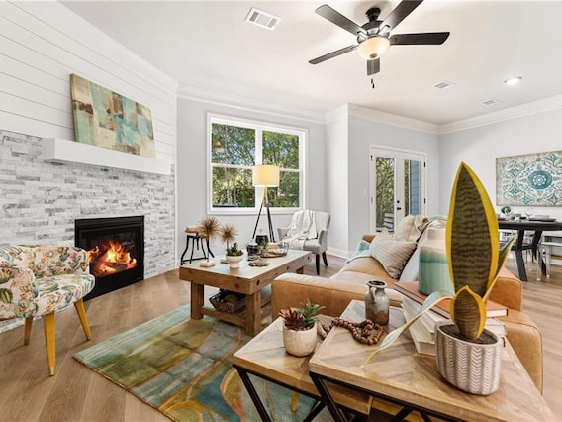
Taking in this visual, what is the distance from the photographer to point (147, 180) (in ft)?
11.7

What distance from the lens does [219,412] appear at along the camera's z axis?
1.31 metres

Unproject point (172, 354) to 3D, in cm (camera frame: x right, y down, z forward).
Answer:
(-70, 93, 181)

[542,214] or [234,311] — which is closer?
[234,311]

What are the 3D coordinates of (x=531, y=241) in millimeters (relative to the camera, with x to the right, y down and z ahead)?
(3651, 439, 4124)

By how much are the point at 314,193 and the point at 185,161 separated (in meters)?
2.46

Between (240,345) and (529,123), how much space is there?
6.03 m

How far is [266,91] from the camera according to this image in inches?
172

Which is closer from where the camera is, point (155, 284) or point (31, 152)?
point (31, 152)

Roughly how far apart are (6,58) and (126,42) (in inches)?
46.0

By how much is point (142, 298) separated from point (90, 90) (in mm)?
2165

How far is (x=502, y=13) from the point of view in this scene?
2564 mm

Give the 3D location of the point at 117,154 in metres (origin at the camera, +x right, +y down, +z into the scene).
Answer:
(-1.73, -0.60, 2.92)

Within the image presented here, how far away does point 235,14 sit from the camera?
256 centimetres

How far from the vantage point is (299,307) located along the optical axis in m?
1.57

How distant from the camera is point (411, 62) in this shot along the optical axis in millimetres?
3481

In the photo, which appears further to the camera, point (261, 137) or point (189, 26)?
point (261, 137)

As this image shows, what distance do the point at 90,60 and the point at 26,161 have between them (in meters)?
1.25

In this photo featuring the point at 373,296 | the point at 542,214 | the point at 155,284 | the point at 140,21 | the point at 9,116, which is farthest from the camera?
the point at 542,214

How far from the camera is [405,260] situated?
2.21 meters

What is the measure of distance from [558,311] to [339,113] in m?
4.03

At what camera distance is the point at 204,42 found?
3.01m

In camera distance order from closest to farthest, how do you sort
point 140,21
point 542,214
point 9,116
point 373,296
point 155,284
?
point 373,296 → point 9,116 → point 140,21 → point 155,284 → point 542,214
